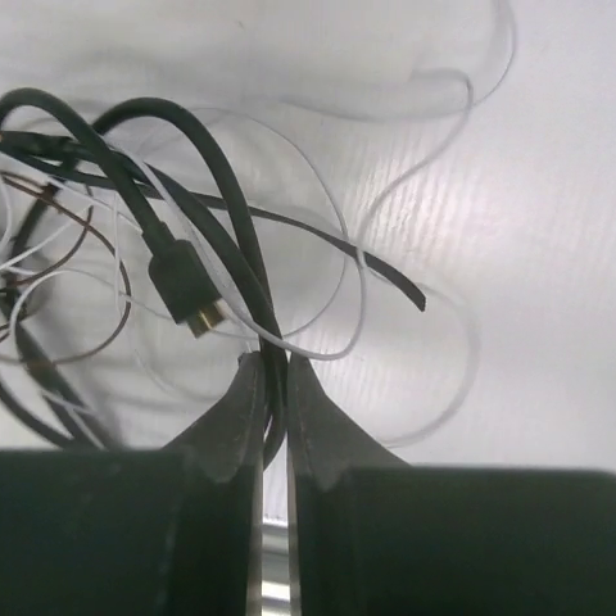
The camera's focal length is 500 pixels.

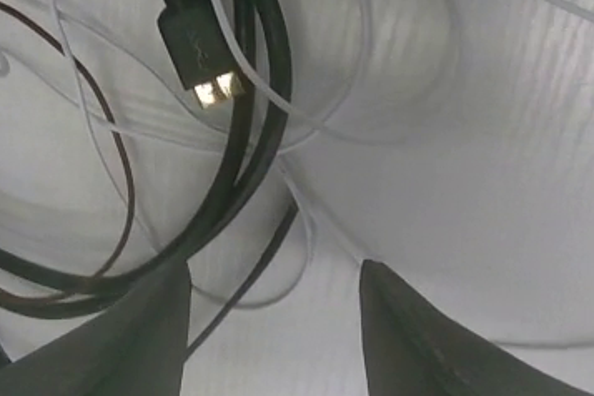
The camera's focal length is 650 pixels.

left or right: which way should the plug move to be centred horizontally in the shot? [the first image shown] right
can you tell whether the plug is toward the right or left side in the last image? left
